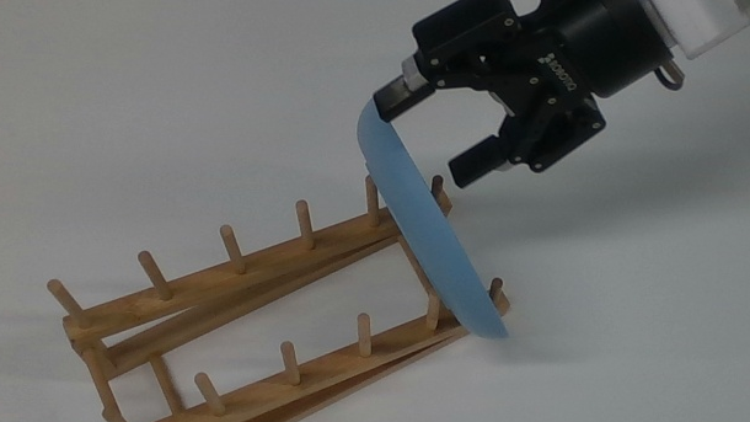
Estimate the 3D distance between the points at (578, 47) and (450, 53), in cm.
7.3
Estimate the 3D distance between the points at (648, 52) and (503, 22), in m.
0.087
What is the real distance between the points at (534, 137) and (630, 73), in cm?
8.0
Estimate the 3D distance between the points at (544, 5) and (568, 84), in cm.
5.7
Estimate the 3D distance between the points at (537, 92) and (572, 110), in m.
0.042
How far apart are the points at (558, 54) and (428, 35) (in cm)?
8.1
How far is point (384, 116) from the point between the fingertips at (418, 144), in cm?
4.9
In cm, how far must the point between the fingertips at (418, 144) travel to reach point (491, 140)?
5.5
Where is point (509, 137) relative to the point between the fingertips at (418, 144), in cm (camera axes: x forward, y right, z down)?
2.4, 5.9, -0.6
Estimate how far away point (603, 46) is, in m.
0.623
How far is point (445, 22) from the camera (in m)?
0.627
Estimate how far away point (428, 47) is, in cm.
61.8
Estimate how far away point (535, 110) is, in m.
0.677
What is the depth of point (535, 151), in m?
0.721
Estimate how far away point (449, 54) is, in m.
0.618
